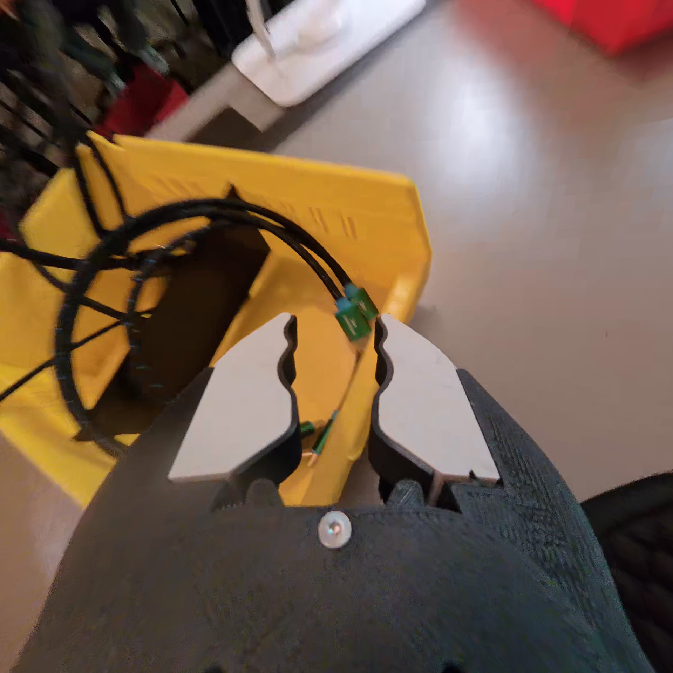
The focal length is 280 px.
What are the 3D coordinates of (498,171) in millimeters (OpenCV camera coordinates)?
(144, -146, 250)

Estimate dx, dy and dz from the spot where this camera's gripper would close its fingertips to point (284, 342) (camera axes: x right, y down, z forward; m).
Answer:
(-0.019, 0.012, -0.040)

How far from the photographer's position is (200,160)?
0.202 meters

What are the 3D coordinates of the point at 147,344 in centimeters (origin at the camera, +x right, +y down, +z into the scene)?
(-12.8, 0.5, 19.1)

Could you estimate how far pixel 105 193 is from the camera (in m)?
0.253

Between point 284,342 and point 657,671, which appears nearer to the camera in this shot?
point 284,342

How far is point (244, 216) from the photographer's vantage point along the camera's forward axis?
8.00 inches

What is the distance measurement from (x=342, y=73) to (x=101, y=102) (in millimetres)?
2401

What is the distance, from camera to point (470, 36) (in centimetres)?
30.7

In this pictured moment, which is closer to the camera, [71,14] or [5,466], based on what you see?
[5,466]

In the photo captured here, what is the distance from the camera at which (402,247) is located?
18.7 centimetres

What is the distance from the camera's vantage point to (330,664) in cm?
3.7

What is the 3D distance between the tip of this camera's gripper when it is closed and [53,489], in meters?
0.323

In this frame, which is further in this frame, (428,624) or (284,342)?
(284,342)

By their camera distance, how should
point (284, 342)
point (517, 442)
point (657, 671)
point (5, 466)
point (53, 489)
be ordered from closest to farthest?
point (517, 442)
point (284, 342)
point (657, 671)
point (53, 489)
point (5, 466)

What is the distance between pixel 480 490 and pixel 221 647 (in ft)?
0.171

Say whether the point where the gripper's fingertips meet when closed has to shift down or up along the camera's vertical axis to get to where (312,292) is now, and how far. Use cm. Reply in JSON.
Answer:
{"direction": "up", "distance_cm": 3.1}

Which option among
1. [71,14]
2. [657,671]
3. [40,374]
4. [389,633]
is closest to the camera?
[389,633]

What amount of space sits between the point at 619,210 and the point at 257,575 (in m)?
0.314

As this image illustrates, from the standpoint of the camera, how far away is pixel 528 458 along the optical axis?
0.066m

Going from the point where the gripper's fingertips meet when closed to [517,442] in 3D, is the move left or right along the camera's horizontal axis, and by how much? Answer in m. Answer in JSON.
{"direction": "right", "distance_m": 0.045}

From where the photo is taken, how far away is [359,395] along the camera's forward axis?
0.170 metres

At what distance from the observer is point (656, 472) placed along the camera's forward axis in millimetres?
165

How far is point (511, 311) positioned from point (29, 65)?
1832 millimetres

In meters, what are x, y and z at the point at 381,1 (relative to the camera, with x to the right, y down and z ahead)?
(0.057, -0.423, 0.357)

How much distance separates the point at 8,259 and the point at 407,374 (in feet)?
1.015

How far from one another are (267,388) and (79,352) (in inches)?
11.30
